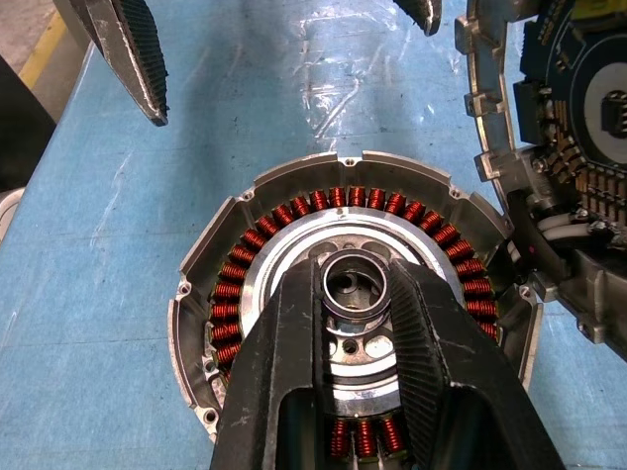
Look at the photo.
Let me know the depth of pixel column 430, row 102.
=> 7 inches.
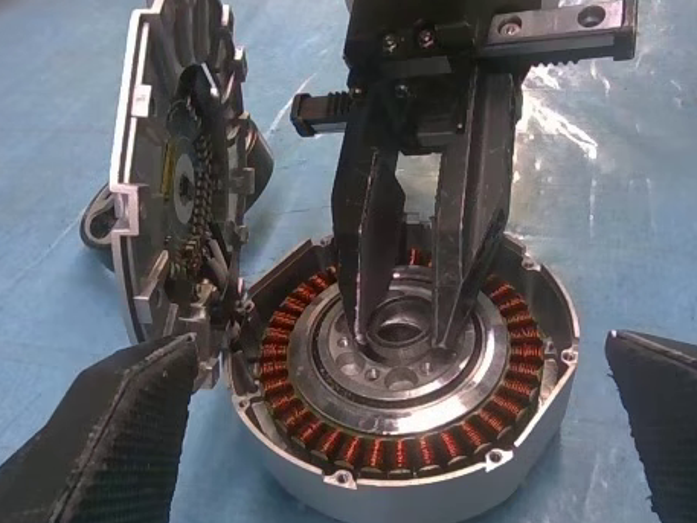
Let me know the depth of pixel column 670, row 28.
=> 13 inches.
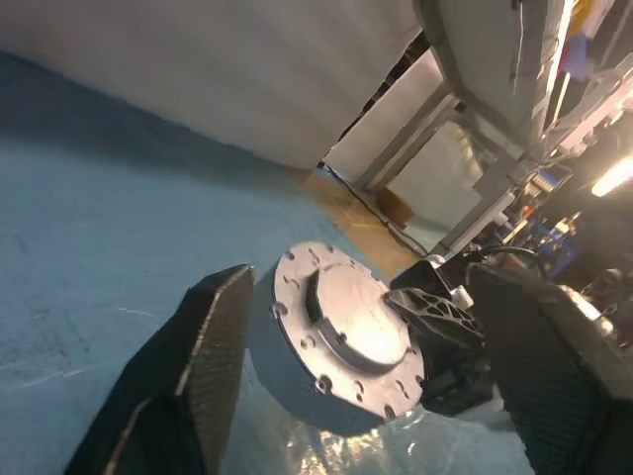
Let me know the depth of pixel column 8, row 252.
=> 10 inches.
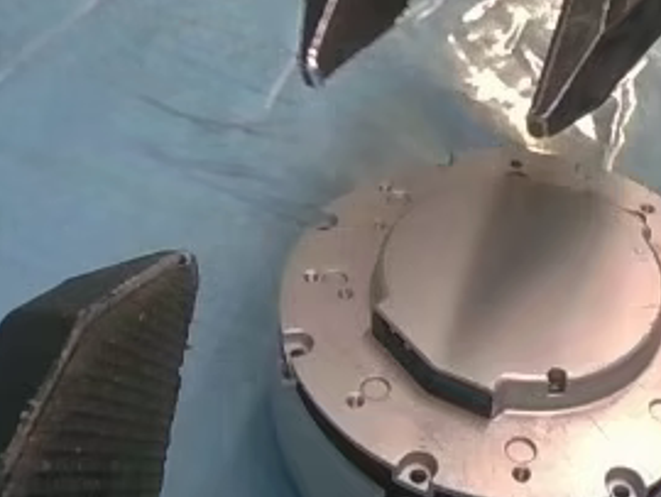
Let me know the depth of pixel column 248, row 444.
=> 8 inches.
